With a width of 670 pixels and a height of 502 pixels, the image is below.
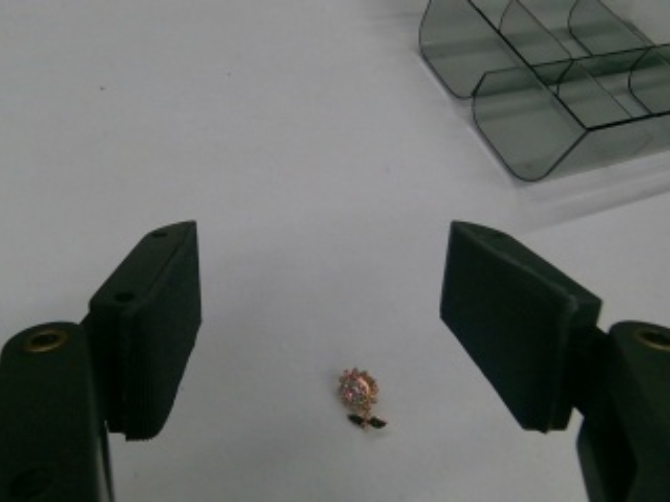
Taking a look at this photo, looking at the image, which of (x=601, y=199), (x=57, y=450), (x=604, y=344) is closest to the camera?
(x=57, y=450)

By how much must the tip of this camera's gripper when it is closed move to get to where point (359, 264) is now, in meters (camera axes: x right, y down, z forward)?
(0.011, -0.002, 0.081)

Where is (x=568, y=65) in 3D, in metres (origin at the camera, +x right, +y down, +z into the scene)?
(0.129, -0.103, 0.264)

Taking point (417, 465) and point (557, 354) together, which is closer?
point (557, 354)

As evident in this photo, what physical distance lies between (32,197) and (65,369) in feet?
0.502

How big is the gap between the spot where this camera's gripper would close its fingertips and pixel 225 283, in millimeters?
77

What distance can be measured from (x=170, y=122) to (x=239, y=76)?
0.050 metres

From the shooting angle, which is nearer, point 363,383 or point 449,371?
point 363,383

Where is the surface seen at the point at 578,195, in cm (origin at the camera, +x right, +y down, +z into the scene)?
(12.4, -2.8, 24.4)

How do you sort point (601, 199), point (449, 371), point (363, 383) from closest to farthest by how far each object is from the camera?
point (363, 383) → point (449, 371) → point (601, 199)

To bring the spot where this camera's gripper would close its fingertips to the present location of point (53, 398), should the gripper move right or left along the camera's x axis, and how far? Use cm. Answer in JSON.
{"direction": "left", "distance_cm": 3.6}

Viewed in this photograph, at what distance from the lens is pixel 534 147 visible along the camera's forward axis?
8.80 inches

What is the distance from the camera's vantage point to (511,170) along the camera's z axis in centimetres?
24.1

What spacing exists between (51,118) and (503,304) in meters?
0.212

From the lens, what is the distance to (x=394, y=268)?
19.8 centimetres

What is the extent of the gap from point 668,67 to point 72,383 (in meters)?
0.379

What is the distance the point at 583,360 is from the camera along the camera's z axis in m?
0.079

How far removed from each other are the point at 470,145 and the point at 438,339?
11.4cm

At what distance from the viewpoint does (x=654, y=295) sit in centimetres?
21.9

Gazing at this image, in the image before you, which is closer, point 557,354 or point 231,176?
point 557,354

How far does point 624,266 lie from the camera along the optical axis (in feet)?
0.738

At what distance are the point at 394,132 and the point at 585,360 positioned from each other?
0.591ft

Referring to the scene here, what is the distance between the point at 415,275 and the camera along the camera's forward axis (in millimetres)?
198

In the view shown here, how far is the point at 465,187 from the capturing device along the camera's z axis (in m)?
0.231

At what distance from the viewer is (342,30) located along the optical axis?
0.279 metres

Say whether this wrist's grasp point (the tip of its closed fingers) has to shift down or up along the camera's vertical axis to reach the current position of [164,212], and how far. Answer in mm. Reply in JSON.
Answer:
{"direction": "up", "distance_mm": 24}

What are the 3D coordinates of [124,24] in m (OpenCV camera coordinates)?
(-0.118, -0.128, 0.244)
